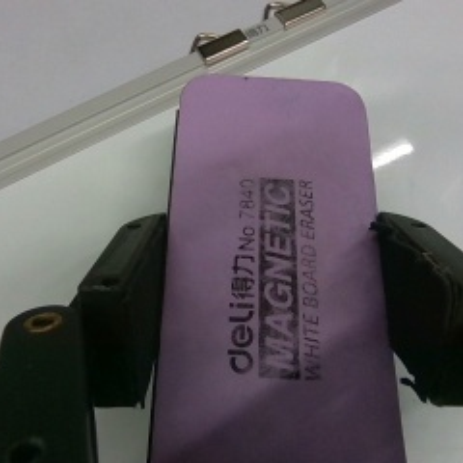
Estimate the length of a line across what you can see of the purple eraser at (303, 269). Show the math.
Physical span: about 4.4 cm
Edge pixels: (166, 269), (379, 269)
Span in the image = 379 - 166 = 213 px
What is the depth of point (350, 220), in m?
0.090
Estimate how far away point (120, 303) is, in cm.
6.6
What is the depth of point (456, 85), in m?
0.146
